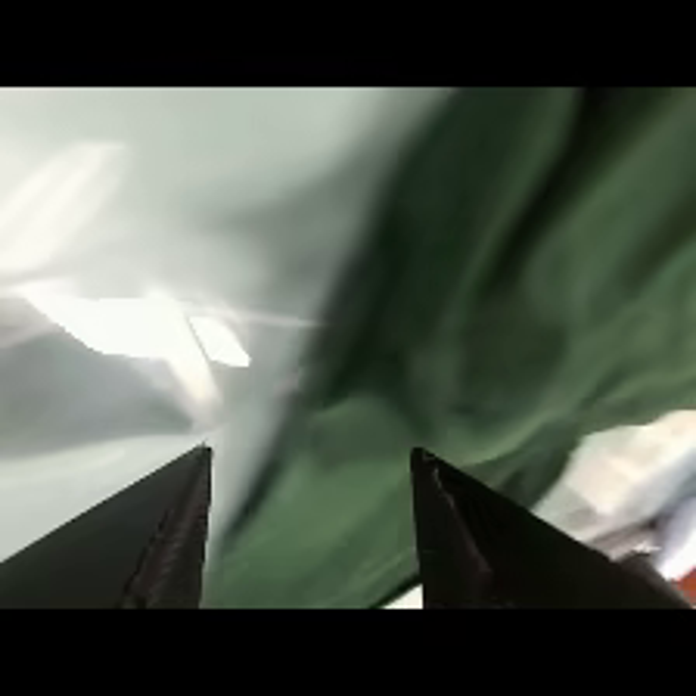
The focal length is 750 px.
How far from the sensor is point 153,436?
0.569 feet

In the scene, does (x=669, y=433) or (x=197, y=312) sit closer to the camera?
(x=197, y=312)

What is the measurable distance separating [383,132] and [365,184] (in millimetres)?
12

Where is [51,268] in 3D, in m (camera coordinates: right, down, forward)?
(-0.047, -0.016, 0.128)

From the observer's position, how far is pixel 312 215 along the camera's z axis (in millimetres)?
158

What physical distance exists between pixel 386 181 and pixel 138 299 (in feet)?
0.198

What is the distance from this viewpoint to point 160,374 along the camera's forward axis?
6.35 inches

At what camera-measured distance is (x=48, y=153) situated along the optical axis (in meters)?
0.115

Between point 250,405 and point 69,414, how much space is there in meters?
0.049

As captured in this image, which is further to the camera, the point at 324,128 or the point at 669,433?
the point at 669,433

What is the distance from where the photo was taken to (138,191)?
129 millimetres

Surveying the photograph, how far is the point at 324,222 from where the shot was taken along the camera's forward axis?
16.1cm

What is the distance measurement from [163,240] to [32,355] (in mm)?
32

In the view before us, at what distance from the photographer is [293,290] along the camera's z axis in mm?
170

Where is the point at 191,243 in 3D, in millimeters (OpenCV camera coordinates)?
(-26, -22, 143)

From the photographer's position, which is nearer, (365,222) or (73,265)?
(73,265)

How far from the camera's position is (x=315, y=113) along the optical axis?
0.460 feet

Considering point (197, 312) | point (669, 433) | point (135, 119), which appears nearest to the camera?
point (135, 119)

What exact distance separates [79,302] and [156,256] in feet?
0.054

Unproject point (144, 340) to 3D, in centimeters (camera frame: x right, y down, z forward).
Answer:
(-3.7, -0.4, 15.2)

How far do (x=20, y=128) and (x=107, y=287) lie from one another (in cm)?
3.5

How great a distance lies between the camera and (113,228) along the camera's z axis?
0.131 metres

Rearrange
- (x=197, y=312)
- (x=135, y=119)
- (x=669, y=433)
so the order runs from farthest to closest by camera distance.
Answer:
(x=669, y=433)
(x=197, y=312)
(x=135, y=119)
